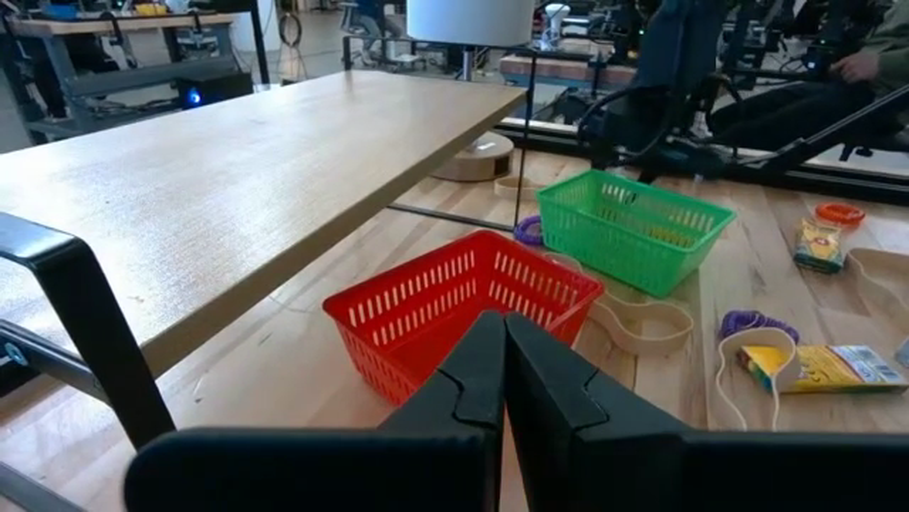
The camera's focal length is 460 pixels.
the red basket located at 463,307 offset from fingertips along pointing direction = 23.6 cm
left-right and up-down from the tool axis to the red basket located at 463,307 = left 0.6 cm, then down 10.6 cm
